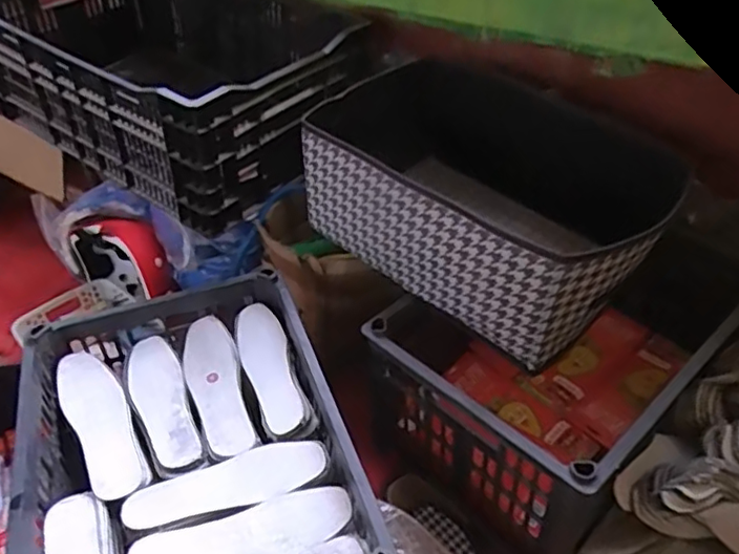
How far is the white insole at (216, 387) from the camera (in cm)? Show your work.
Edge pixels: (199, 318), (235, 456)
Actual span ~ 18.4 cm
Span in the image = sqrt((235 - 199)**2 + (456 - 318)**2) = 143 px
Focal length ~ 620 px
Depth = focal length * actual span / span in the image = 620 * 18.4 / 143 = 79.8 cm
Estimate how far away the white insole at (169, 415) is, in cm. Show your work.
Edge pixels: (143, 339), (179, 472)
Actual span ~ 17.5 cm
Span in the image = sqrt((179 - 143)**2 + (472 - 339)**2) = 138 px
Depth = focal length * actual span / span in the image = 620 * 17.5 / 138 = 78.6 cm
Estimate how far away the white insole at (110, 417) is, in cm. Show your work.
Edge pixels: (74, 353), (129, 495)
Actual span ~ 18.7 cm
Span in the image = sqrt((129 - 74)**2 + (495 - 353)**2) = 152 px
Depth = focal length * actual span / span in the image = 620 * 18.7 / 152 = 76.3 cm
